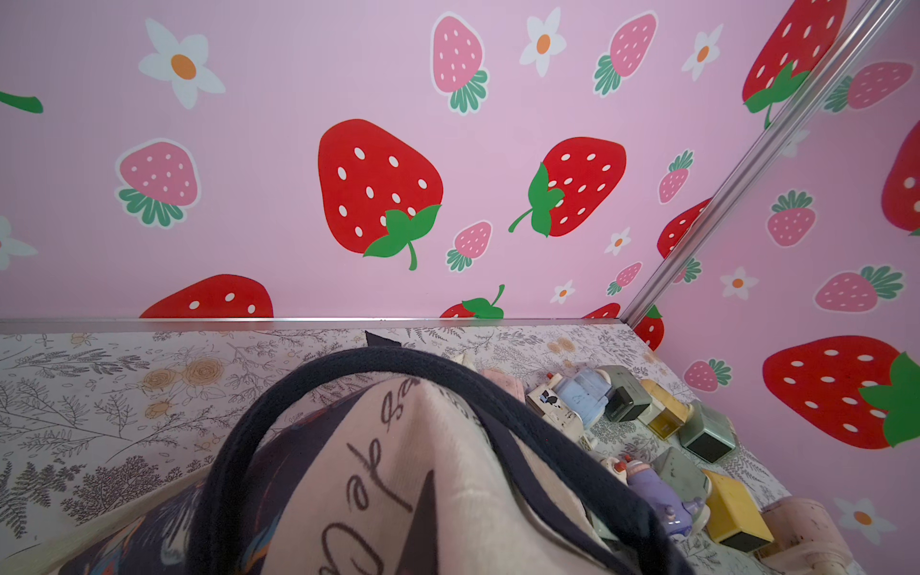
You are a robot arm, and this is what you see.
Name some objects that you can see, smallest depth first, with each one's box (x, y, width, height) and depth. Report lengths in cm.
- purple bottle: [627, 460, 77, 81], 33.4 cm
- pink container: [756, 496, 97, 79], 39.4 cm
- yellow box: [702, 470, 72, 82], 40.5 cm
- gray green box: [651, 447, 60, 54], 42.1 cm
- light blue bottle: [554, 368, 57, 61], 46.6 cm
- gray green box: [598, 365, 54, 57], 49.1 cm
- gray green box: [679, 400, 58, 63], 49.8 cm
- yellow box: [641, 380, 49, 60], 51.3 cm

